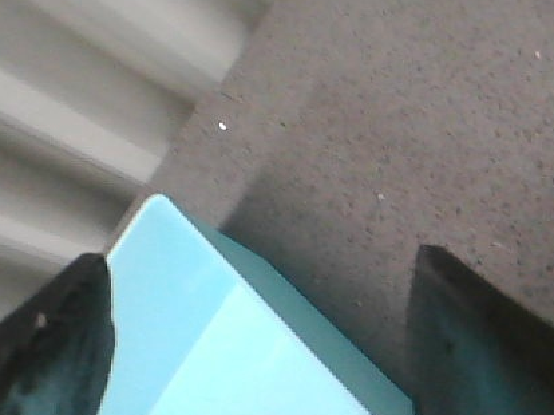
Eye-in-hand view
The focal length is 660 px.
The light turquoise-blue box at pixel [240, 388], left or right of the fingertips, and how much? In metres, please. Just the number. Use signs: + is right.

-0.005

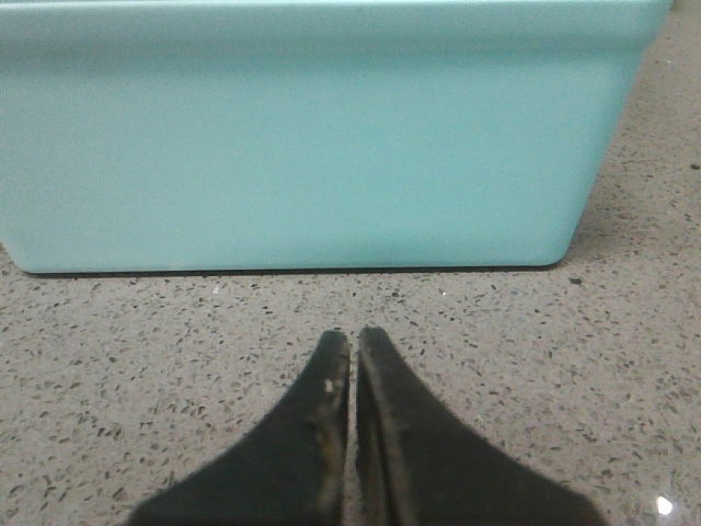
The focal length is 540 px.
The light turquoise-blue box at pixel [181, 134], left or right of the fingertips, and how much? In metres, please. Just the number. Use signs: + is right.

-0.054

